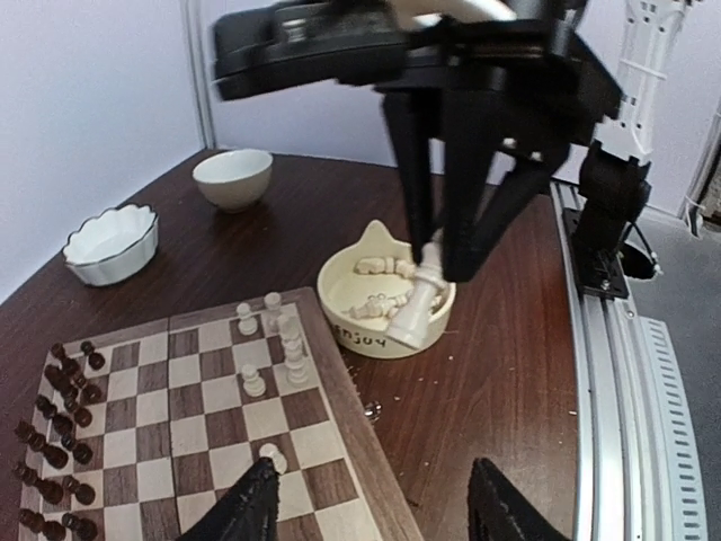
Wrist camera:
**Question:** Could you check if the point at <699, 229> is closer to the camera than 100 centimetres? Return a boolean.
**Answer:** True

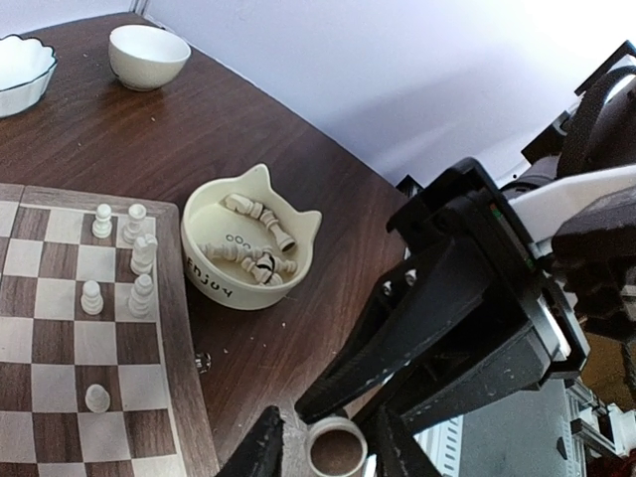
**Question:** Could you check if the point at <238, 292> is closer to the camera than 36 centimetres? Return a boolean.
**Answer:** True

